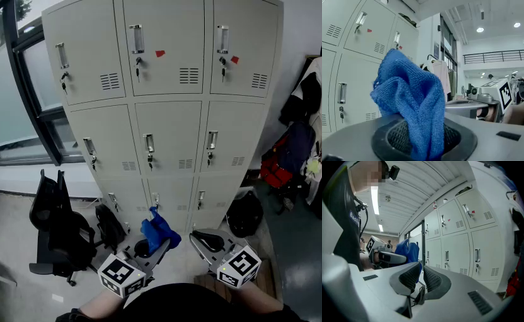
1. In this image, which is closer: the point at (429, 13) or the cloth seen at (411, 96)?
The cloth seen at (411, 96)
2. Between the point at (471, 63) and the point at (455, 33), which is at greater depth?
The point at (471, 63)
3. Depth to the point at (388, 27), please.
Around 19.5 inches
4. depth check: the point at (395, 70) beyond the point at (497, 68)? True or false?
False
